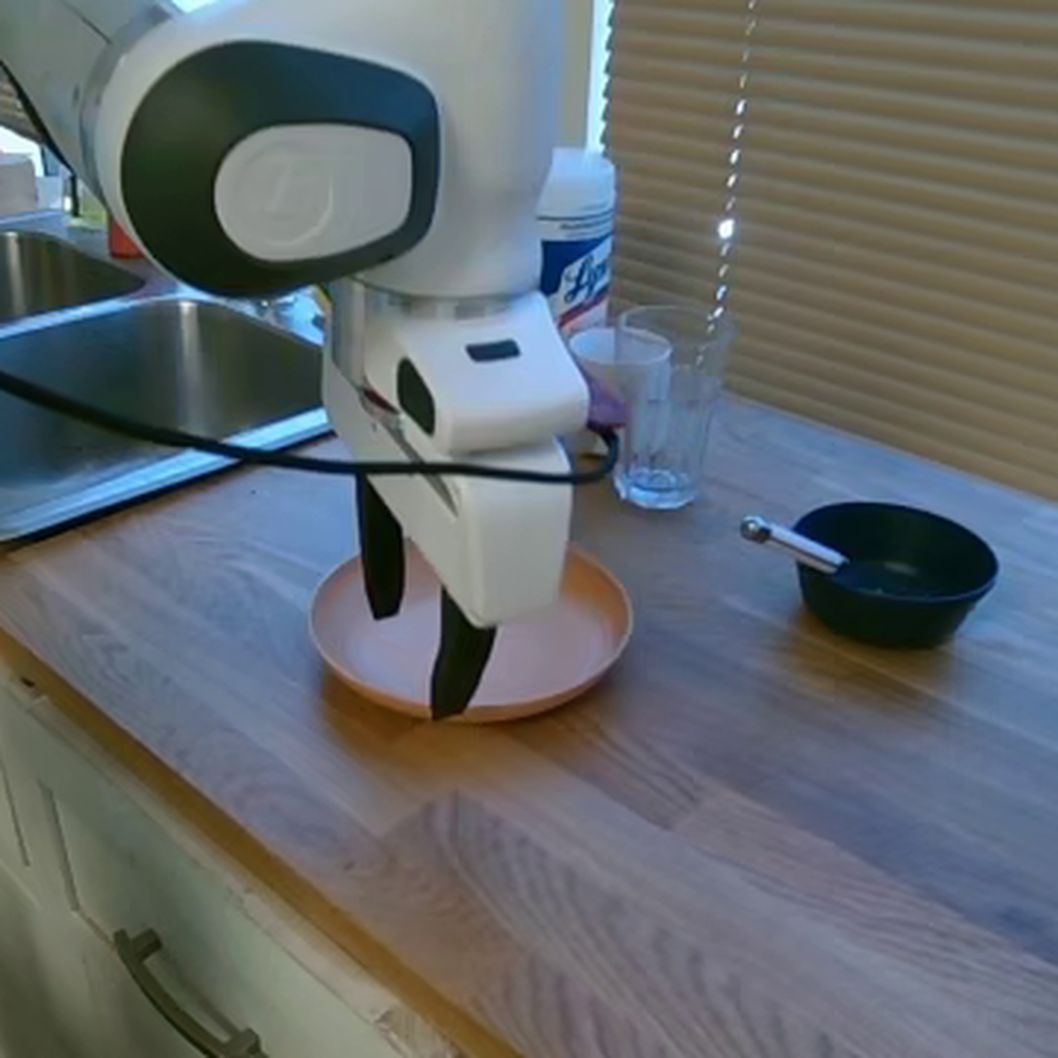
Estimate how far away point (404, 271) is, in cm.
44.3
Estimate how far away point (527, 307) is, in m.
0.469
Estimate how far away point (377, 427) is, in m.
0.542
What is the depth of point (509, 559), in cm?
45.9
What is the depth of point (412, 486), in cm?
51.4
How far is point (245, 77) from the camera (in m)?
0.357
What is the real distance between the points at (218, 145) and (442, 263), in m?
0.107
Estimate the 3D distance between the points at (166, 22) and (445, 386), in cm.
15.2
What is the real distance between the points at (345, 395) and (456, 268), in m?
0.147
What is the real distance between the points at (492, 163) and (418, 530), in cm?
16.4
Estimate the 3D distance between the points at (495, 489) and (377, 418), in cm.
11.6
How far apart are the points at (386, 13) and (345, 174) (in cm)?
5.5
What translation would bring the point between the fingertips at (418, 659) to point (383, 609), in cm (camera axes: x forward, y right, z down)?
2.4, -2.0, -2.6
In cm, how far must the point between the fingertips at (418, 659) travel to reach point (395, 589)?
4.4
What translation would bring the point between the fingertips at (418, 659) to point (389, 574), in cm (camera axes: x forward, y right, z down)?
1.1, -1.6, -4.5
